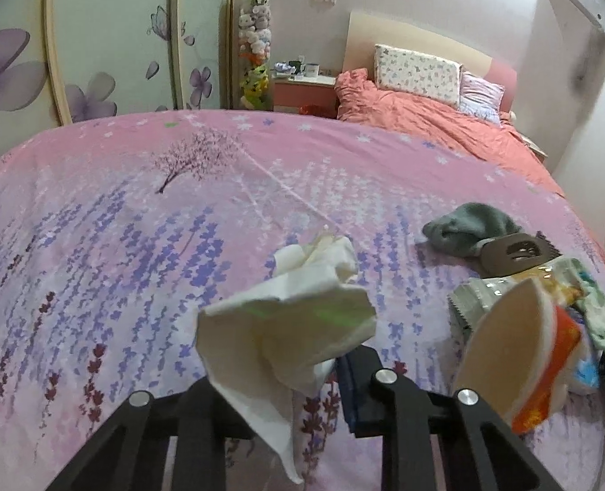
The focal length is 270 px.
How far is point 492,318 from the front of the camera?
0.099 meters

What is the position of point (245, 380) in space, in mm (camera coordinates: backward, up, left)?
(-63, -34, 15)

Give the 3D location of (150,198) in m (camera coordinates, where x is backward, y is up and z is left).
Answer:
(-0.209, 0.042, 0.132)

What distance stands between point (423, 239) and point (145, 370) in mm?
211

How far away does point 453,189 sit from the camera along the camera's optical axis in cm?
26.6

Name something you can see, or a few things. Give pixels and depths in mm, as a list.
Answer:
- crumpled white tissue (288, 314): 65 mm
- bed (129, 220): 189 mm

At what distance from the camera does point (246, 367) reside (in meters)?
0.064

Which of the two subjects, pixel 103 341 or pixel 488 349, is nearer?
pixel 488 349

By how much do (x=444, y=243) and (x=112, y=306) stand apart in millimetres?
233

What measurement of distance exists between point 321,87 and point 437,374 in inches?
73.12

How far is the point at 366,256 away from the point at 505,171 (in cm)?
35.2

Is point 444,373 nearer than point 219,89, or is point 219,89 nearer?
point 444,373

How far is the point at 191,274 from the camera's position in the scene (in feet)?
0.527

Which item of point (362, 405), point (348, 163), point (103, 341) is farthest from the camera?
point (348, 163)

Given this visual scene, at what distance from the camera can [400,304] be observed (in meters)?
0.160

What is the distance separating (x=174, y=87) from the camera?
1.175m

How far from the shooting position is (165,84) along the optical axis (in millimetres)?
1085

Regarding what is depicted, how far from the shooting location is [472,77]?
150.7cm
